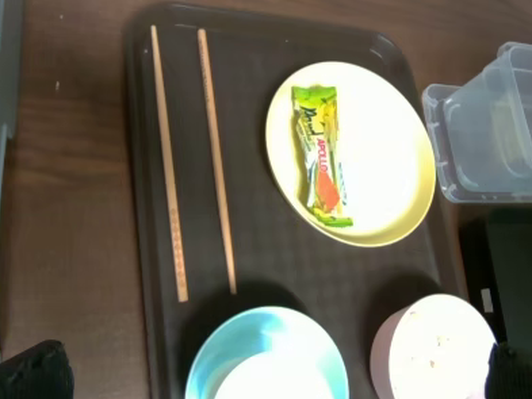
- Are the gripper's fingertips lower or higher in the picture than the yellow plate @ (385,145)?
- In the picture, the gripper's fingertips appear lower than the yellow plate @ (385,145).
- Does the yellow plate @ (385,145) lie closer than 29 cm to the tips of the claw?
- No.
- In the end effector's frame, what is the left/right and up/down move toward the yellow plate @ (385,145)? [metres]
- The sideways and vertical offset from the gripper's axis to the yellow plate @ (385,145) is 0.114 m to the right and 0.065 m down.
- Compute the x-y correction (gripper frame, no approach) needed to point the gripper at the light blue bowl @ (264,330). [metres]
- Move 0.006 m to the left and 0.142 m down.
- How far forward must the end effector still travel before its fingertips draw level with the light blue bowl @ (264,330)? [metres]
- 0.174 m in the pointing direction.
